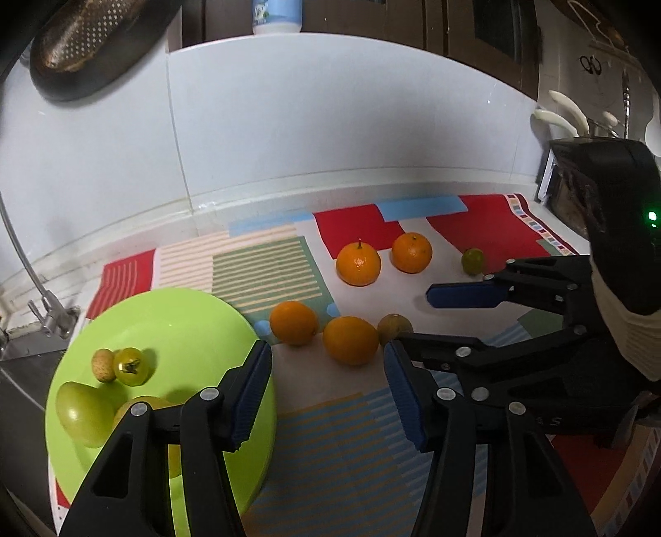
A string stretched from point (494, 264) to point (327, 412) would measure 25 centimeters.
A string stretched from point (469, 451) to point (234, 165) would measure 32 centimeters.
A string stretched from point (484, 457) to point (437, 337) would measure 10 centimeters.
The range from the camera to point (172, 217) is 27 centimeters.
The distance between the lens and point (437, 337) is 12 centimeters.
